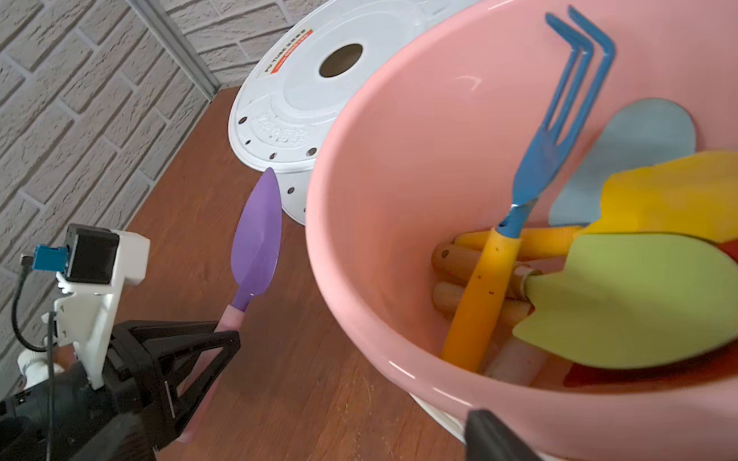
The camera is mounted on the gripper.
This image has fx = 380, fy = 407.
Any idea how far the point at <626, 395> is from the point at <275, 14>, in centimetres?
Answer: Approximately 68.0cm.
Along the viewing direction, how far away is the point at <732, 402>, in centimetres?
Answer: Approximately 10.4cm.
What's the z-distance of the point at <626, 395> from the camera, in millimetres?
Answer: Approximately 114mm.
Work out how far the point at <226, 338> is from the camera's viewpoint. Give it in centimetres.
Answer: Approximately 31.8cm.
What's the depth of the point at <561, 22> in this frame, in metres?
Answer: Approximately 0.229m.
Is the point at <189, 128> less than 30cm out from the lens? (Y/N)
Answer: N.
